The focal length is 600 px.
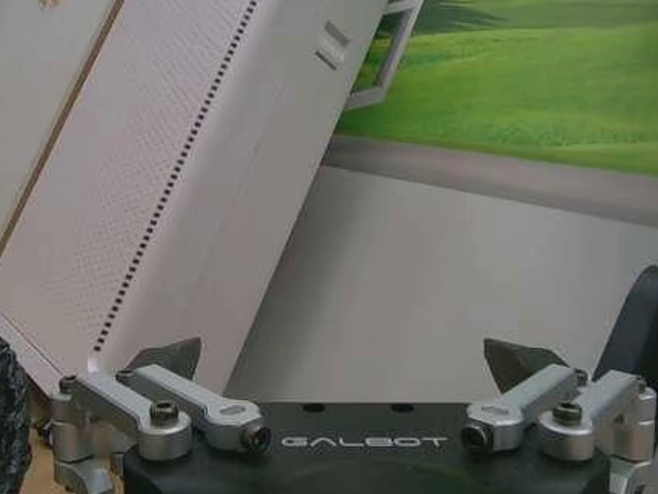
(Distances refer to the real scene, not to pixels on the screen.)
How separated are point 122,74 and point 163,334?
57.7 cm

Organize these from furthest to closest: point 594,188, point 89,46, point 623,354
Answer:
point 89,46
point 594,188
point 623,354

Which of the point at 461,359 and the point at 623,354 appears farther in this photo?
the point at 461,359

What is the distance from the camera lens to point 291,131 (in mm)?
1125

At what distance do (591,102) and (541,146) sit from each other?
11.6 centimetres

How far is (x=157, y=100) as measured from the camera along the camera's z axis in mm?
1107

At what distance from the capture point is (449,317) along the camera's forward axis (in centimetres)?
114.4

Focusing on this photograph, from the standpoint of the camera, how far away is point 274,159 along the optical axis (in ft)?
3.65

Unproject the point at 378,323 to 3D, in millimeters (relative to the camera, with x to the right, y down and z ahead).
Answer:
(101, 155, 1239)

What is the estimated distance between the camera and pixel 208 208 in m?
1.03

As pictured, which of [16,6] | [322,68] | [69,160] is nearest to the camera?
[322,68]

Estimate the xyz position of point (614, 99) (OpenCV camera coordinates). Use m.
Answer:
(0.510, -0.265, 1.071)

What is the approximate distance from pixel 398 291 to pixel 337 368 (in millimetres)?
207

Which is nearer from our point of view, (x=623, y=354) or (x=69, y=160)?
(x=623, y=354)

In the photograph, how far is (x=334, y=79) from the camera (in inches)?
46.11

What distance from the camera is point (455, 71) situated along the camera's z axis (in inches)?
51.82

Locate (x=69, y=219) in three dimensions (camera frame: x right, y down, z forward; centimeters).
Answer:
(-51.4, -5.5, 117.6)

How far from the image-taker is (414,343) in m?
1.17

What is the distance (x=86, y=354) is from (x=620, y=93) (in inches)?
40.34

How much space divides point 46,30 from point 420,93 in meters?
1.04

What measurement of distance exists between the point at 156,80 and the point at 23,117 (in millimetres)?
556

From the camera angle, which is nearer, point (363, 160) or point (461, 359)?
point (461, 359)

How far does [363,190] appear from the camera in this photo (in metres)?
1.38
